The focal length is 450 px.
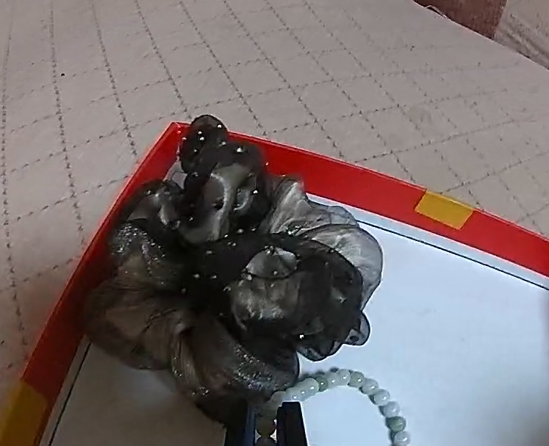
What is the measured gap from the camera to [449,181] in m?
0.24

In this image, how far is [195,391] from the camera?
12.5 cm

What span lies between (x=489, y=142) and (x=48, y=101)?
28.0 cm

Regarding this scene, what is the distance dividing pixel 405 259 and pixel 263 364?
0.10 meters

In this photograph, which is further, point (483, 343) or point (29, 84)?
point (29, 84)

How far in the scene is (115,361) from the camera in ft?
0.47

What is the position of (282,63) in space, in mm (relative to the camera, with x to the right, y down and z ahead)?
(6, -107, 288)

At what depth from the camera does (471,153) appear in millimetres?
267

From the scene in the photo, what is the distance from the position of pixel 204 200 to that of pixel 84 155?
4.57 inches

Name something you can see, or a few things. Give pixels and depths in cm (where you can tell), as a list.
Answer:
- pale pink quilted spread (48, 139): 21.7 cm
- shallow red-rimmed tray (372, 183): 19.2 cm
- pale green bead bracelet (386, 433)
- big grey-and-black organza scrunchie (225, 286): 11.9 cm

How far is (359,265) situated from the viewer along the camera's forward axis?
0.15m

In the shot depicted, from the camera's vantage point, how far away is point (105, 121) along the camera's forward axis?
23.0cm

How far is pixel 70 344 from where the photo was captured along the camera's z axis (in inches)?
5.34

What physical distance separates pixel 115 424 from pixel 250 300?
6.4 cm

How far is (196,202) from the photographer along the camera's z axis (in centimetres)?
12.9

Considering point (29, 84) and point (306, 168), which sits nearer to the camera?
point (306, 168)

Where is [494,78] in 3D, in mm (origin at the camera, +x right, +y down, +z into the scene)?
(189, -133, 348)

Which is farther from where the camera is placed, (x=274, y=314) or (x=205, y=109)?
(x=205, y=109)
